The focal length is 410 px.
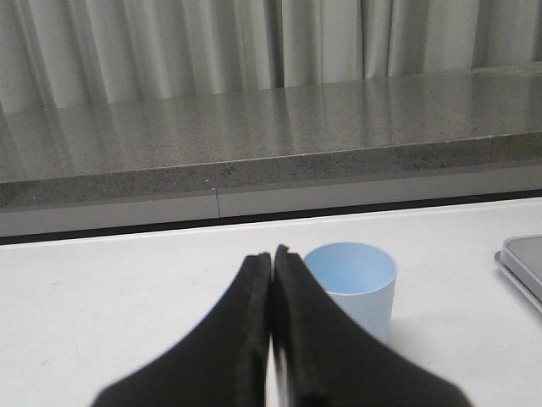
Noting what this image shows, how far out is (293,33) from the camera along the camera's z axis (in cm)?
108.5

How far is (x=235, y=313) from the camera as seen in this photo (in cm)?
8.6

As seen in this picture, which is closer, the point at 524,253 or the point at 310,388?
the point at 310,388

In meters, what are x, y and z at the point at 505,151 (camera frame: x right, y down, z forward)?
(0.309, -0.044, 0.555)

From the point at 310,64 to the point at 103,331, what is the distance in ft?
2.975

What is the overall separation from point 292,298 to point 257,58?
1082 mm

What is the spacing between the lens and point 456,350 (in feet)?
1.146

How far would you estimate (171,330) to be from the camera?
406mm

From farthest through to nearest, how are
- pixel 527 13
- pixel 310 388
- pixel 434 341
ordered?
pixel 527 13 → pixel 434 341 → pixel 310 388

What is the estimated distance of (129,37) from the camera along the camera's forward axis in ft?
3.702

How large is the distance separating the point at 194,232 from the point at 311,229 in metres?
0.166

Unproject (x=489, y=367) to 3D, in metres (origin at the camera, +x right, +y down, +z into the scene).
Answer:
(0.172, 0.144, 0.330)

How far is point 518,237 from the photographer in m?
0.422

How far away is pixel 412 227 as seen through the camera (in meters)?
0.540

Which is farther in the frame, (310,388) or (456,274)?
(456,274)

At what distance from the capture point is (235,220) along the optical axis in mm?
605

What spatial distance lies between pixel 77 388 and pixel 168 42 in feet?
3.091

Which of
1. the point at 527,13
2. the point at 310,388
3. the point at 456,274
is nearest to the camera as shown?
the point at 310,388

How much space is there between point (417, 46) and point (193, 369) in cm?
120.9

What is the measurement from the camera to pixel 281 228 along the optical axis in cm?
57.3

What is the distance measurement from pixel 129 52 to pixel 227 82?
0.912 ft

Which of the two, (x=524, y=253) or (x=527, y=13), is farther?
(x=527, y=13)

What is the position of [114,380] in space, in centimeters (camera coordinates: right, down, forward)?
(-13.3, 16.6, 35.5)
